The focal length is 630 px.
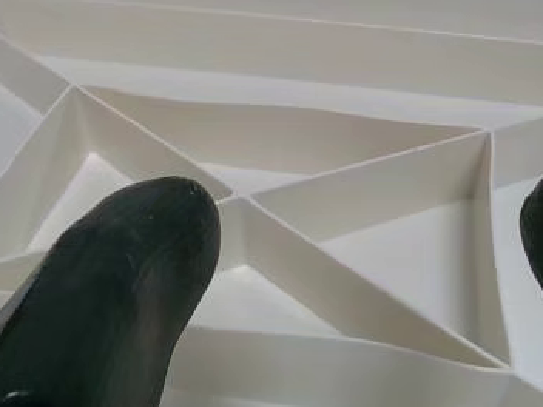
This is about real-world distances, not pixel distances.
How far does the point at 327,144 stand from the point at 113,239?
16.6 cm

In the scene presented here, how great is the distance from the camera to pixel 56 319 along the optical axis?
0.06 metres

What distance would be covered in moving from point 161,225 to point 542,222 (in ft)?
0.19

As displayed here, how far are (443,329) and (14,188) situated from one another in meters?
0.15

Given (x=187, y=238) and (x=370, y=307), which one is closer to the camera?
(x=187, y=238)

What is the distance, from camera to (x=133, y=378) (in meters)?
0.07

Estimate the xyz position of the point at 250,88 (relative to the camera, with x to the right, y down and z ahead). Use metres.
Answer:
(-0.009, -0.052, 0.279)

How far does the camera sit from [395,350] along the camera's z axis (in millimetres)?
168

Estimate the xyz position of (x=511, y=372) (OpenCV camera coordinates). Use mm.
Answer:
(61, 43, 156)

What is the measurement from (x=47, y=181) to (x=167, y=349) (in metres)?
0.16

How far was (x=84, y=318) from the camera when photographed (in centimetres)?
6.5

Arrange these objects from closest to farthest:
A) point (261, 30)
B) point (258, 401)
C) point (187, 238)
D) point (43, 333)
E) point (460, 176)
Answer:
1. point (43, 333)
2. point (187, 238)
3. point (258, 401)
4. point (460, 176)
5. point (261, 30)

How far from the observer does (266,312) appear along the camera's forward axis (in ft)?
0.62

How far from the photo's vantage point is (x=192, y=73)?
294mm

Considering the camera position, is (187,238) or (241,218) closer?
(187,238)

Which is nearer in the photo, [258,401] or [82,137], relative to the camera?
[258,401]

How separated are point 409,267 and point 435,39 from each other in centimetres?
11.7

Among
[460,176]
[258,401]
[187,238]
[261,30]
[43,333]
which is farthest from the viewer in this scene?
[261,30]

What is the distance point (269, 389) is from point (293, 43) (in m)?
0.17

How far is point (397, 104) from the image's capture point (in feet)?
0.87

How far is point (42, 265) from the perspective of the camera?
72 millimetres

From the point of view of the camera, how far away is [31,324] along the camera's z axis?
0.06 metres

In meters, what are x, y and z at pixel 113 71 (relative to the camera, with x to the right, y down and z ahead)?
(-0.074, -0.063, 0.295)
